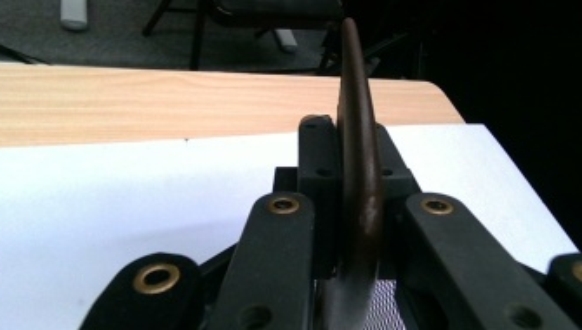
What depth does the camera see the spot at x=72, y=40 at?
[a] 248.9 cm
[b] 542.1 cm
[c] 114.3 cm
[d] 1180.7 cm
[c] 114.3 cm
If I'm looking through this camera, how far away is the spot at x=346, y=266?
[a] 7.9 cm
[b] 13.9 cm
[a] 7.9 cm
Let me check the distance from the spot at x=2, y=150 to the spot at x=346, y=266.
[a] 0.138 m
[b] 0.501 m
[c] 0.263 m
[c] 0.263 m
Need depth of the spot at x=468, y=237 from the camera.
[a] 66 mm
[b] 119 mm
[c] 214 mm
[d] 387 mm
[a] 66 mm
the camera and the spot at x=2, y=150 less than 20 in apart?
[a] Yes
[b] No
[a] Yes
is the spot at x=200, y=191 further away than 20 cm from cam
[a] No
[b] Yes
[b] Yes
